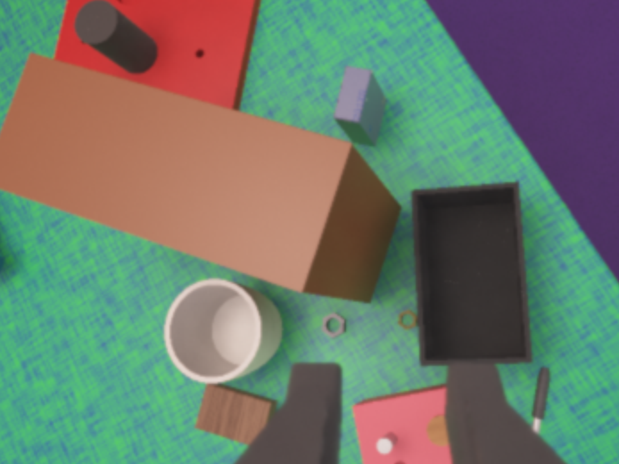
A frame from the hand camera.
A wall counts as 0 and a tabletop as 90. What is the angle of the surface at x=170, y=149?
about 90°
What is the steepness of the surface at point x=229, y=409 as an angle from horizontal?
about 0°
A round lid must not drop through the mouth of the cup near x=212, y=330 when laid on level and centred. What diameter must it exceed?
about 6.3 centimetres
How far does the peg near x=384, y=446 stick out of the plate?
about 2.5 centimetres
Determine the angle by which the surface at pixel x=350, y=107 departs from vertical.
about 89°
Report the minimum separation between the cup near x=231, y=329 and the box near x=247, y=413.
about 1.1 centimetres
